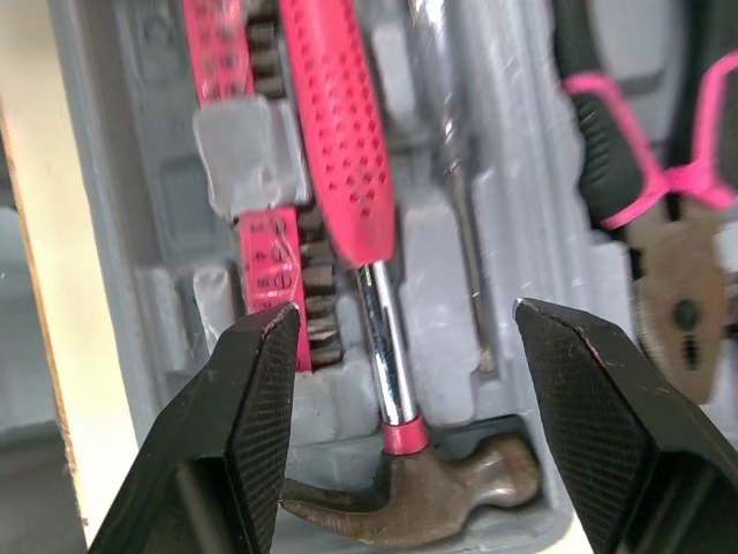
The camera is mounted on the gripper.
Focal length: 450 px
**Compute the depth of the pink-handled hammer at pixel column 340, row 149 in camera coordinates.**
Looks like 0.126 meters.

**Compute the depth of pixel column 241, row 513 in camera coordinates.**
Looks like 0.062 meters.

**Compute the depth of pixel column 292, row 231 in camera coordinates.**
Looks like 0.129 meters.

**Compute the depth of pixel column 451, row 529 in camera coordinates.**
Looks like 0.130 meters.

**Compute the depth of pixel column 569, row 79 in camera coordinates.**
Looks like 0.127 meters.

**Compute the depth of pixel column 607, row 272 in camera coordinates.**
Looks like 0.129 meters.

